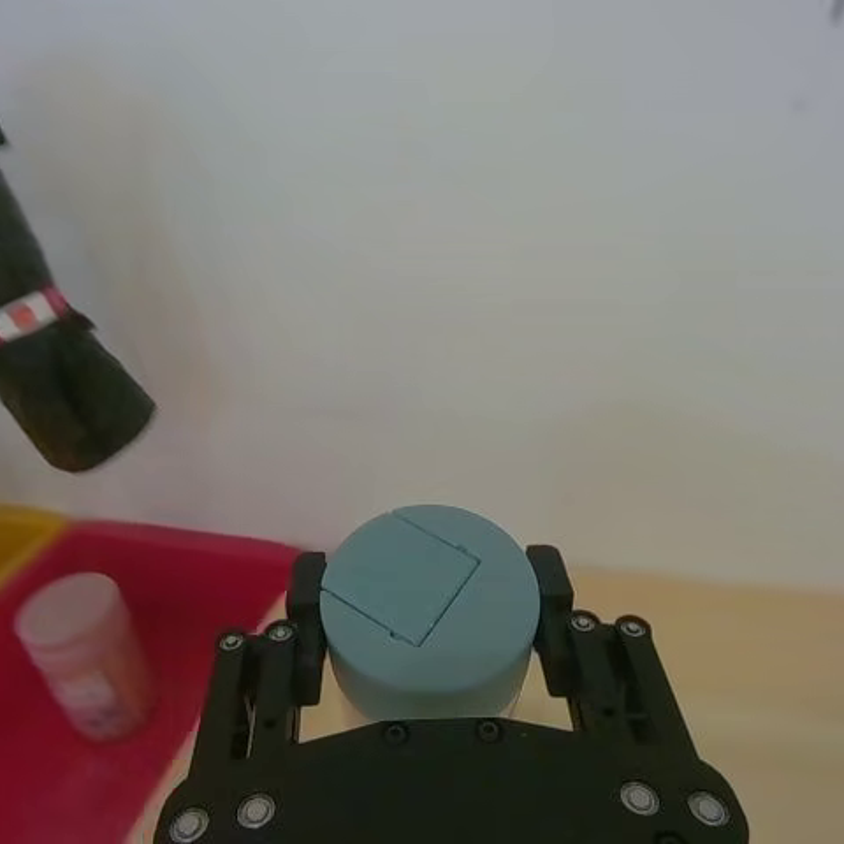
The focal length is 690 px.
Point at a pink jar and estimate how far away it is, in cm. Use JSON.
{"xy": [74, 632], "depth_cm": 33.8}
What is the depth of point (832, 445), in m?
0.27
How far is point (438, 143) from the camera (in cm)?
26.8
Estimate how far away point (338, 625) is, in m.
0.15
